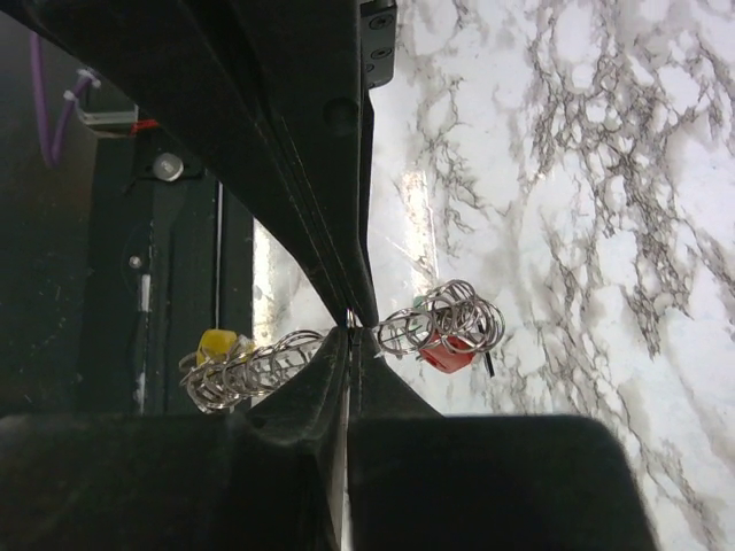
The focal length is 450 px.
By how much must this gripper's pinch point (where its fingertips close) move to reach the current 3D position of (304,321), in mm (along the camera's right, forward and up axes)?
(-56, 279, -22)

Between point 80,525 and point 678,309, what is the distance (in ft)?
1.67

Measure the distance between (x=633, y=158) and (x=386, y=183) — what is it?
25.7cm

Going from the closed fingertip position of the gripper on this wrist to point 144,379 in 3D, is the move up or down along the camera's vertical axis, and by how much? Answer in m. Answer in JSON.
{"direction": "down", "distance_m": 0.075}

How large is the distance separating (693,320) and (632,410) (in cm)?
10.7

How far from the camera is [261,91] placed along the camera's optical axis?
0.293ft

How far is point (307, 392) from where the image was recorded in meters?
0.09

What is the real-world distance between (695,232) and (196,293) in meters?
0.49

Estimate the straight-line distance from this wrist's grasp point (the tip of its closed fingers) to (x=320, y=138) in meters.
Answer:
0.07

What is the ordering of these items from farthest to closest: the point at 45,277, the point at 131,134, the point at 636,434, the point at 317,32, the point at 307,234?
the point at 131,134 → the point at 45,277 → the point at 636,434 → the point at 307,234 → the point at 317,32

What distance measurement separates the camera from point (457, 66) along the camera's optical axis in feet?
1.58

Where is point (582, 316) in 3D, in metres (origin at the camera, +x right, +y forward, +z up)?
(0.203, 0.428, -0.037)

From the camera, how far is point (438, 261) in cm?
44.0

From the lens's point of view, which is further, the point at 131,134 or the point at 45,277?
the point at 131,134

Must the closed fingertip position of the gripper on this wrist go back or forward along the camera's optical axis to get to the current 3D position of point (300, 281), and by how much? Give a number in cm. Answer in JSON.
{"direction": "forward", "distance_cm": 28.7}

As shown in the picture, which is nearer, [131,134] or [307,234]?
[307,234]

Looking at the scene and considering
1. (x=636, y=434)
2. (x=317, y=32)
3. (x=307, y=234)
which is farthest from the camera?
(x=636, y=434)

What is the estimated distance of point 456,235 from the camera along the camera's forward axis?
44.5 cm

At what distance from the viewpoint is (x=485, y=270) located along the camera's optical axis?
438mm

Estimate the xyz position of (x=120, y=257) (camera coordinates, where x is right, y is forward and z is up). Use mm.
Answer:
(-246, 439, 20)

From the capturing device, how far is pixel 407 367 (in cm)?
41.9

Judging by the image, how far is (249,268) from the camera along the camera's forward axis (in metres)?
0.44

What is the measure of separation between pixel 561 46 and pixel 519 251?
240 mm

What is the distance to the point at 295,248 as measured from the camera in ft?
0.40

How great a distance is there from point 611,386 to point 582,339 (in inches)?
1.94

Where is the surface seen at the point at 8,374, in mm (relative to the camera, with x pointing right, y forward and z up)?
(-338, 416, -91)

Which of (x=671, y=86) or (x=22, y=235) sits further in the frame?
(x=671, y=86)
